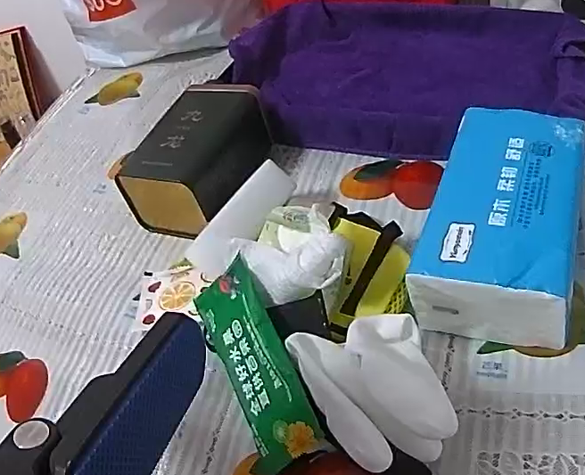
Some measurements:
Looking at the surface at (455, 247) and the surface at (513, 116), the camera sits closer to the surface at (455, 247).
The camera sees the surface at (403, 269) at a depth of 32.4 centimetres.
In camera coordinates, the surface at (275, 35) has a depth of 58.8 centimetres.
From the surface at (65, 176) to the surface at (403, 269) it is 38.7 centimetres.
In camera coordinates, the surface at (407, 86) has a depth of 49.5 centimetres.
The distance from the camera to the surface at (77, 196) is 51.8 centimetres.
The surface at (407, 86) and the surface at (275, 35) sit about 18.1 centimetres from each other.
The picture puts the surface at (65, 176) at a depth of 54.5 centimetres.
